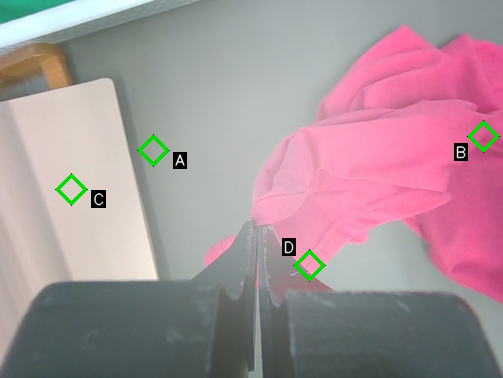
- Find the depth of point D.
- 26.5 centimeters
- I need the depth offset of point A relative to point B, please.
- 6.4 centimeters
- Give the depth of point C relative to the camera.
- 29.6 centimeters
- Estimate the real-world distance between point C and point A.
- 8.7 centimeters
